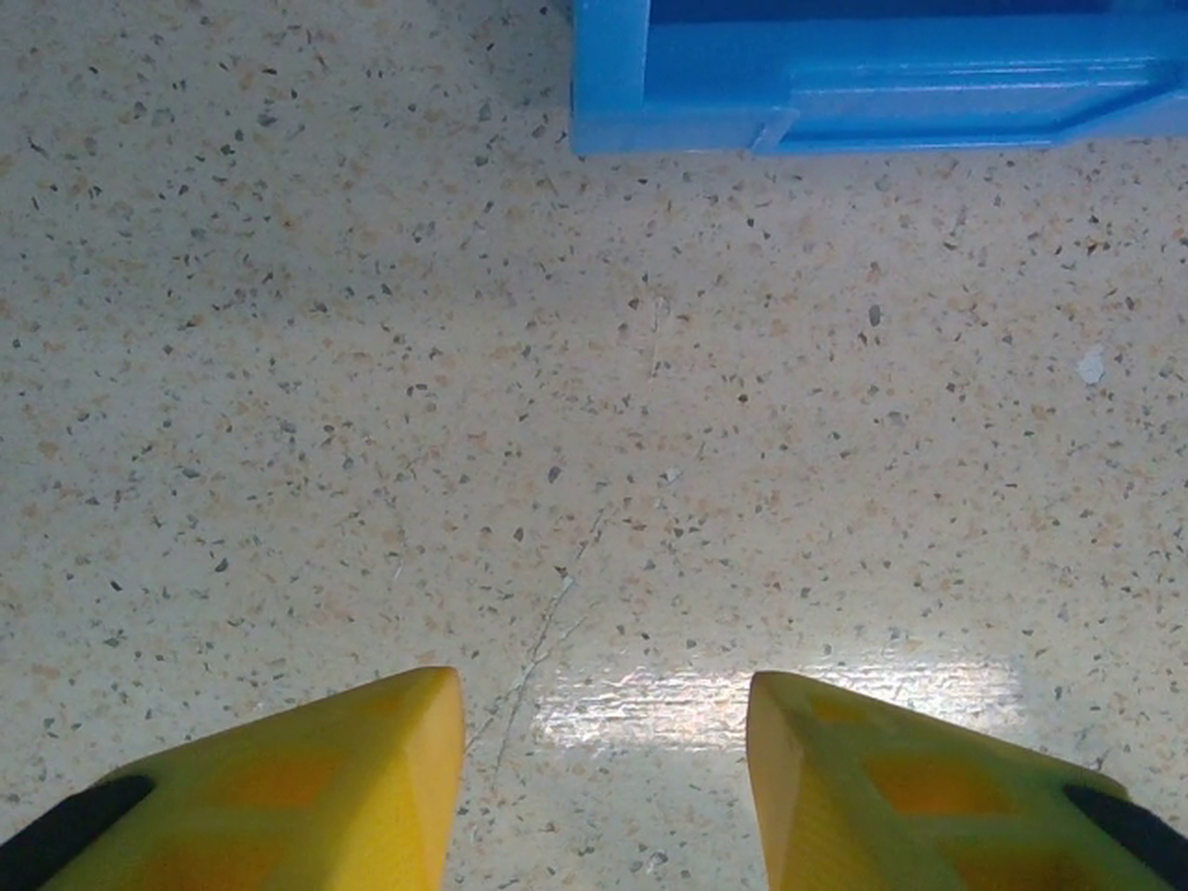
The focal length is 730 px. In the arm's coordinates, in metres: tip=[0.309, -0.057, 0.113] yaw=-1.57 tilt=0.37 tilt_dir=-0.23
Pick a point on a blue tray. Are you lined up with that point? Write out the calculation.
Blue tray: at (674, 75)
Where the gripper would land: (573, 530)
Error right in the image ≈ 0.016 m
Error up in the image ≈ 0.095 m
Image right, in the arm's axes = (cos(yaw), sin(yaw)) = (cos(-1.57), sin(-1.57)) = (0.001, -1.000)
Image up, in the arm's axes = (-sin(yaw), cos(yaw)) = (1.000, 0.001)
Move = error right · image right + error up · image up = 0.016 · (0.001, -1.000) + 0.095 · (1.000, 0.001) = (0.095, -0.016) m
New position = tip + move = (0.309, -0.057) + (0.095, -0.016) = (0.404, -0.073) m
Distance to move = √(0.095² + (-0.016)²) = 0.096 m
Lined up (within 0.02 m)? 0.096 ≥ 0.02, so no
